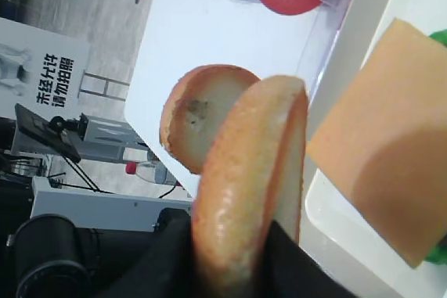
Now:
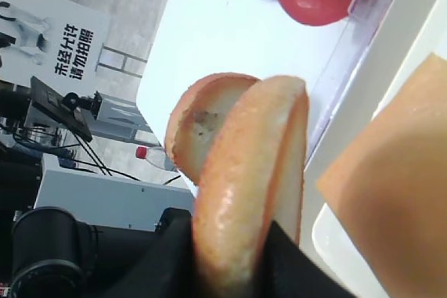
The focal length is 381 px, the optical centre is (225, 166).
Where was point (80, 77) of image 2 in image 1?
[62, 104]
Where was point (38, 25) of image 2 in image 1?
[18, 57]
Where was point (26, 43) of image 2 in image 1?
[6, 75]
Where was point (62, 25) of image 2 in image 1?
[41, 55]
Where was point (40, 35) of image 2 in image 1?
[20, 67]
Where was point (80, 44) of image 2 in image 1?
[60, 73]
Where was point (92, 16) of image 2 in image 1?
[71, 44]
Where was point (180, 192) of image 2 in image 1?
[175, 203]
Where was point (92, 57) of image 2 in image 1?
[74, 84]
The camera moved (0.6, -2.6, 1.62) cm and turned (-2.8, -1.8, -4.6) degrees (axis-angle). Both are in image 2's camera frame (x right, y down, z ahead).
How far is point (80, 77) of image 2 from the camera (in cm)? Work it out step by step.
Match in image 1: (62, 104)
Lens distortion: small
Without the rotation = (62, 104) rotated by (2.8, 1.8, 4.6) degrees = (81, 73)
Shift in y = 73 - 77 = -4 px, too small to triangulate
Depth by eye ~ 292.3 cm
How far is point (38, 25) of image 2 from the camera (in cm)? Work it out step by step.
Match in image 1: (18, 57)
Lens distortion: small
Without the rotation = (18, 57) rotated by (2.8, 1.8, 4.6) degrees = (40, 23)
Shift in x = 40 - 38 = 2 px, too small to triangulate
Depth by eye ~ 267.8 cm
